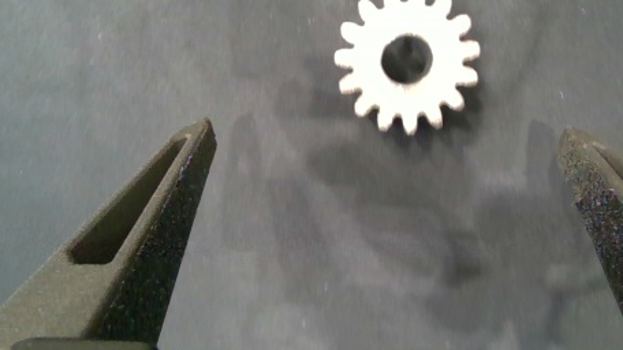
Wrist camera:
Q: Is it more than 8 cm from the camera to the surface at 590,19?
A) Yes B) No
A: A
Q: From the camera's point of view, is the surface at 439,316 more than 13 cm away?
A) No B) Yes
A: B
Q: What's the range from the camera to the small gear @ 406,58?
A) 9.7 cm B) 14.5 cm
A: B
Q: What distance separates the surface at 511,198 from the camera?
A) 8.3 cm B) 15.6 cm C) 4.4 cm D) 29.4 cm
A: B
Q: Compared to the surface at 157,182, how much farther from the lens is the surface at 559,268?
A) 5.9 cm B) 3.2 cm
A: A
Q: Please tell me the depth of the surface at 164,96 as seen from the camera.
A) 16.3 cm B) 10.1 cm C) 6.2 cm D) 26.4 cm
A: A
Q: Can you tell how far the surface at 279,122 is from the camera?
A) 35.0 cm B) 16.0 cm
A: B
